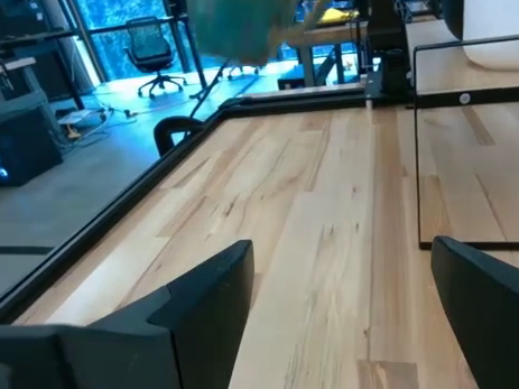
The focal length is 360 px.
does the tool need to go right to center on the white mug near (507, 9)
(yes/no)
Yes
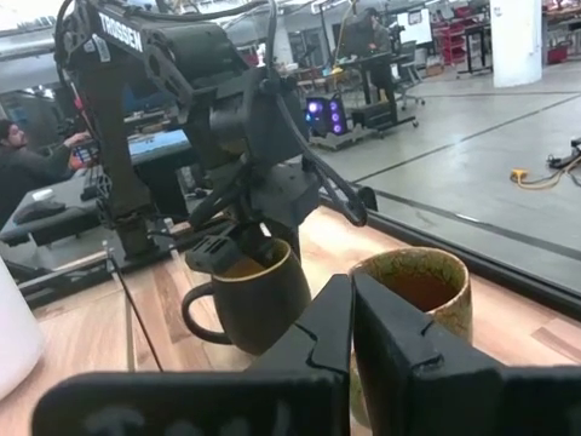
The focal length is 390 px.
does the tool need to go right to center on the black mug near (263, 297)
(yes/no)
No
